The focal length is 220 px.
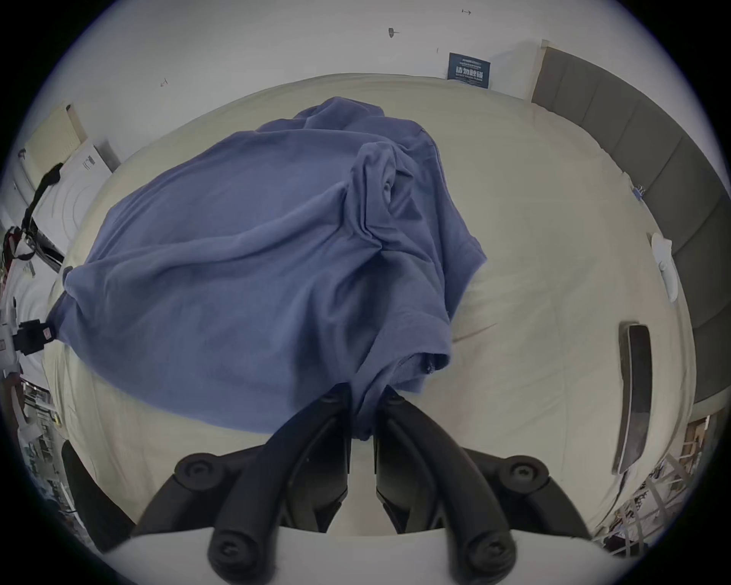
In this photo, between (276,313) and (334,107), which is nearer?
(276,313)

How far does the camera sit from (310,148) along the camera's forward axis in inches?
7.44

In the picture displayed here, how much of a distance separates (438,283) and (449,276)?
0.01 meters

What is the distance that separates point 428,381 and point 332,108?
298 millimetres

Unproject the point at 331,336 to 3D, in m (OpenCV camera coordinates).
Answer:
(-0.020, 0.026, 0.125)

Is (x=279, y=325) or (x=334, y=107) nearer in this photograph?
(x=279, y=325)

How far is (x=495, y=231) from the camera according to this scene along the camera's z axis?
0.509 ft

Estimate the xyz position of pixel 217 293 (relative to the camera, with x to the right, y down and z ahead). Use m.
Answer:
(-0.115, 0.000, 0.143)

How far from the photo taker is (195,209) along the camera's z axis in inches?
7.07

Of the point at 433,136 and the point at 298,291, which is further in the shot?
the point at 433,136

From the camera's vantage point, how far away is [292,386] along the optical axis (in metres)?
0.12

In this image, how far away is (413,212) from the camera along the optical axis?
6.12 inches

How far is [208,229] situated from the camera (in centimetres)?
16.7

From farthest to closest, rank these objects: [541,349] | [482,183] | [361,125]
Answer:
1. [361,125]
2. [482,183]
3. [541,349]

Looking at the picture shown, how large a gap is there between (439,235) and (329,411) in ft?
0.45

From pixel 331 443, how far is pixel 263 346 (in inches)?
3.28

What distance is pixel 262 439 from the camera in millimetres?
111

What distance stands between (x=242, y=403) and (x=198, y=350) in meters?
0.06

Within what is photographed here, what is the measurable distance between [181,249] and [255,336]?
121 millimetres

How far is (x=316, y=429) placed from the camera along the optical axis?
0.07 meters

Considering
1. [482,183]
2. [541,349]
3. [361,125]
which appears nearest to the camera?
[541,349]

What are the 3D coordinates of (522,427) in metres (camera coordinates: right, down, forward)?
(0.102, 0.088, 0.099)

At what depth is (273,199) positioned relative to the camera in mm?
172
